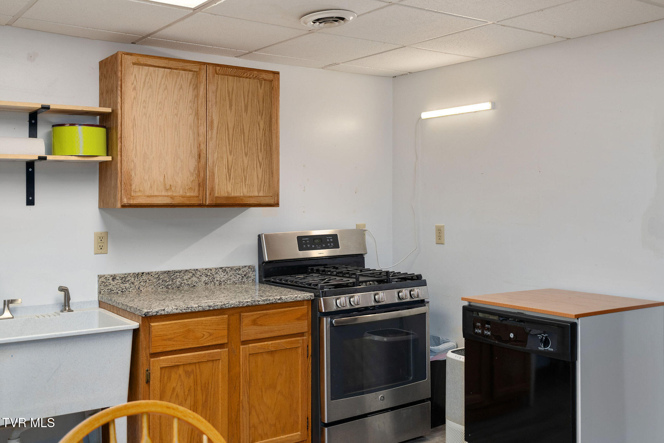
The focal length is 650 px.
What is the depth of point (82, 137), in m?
3.126
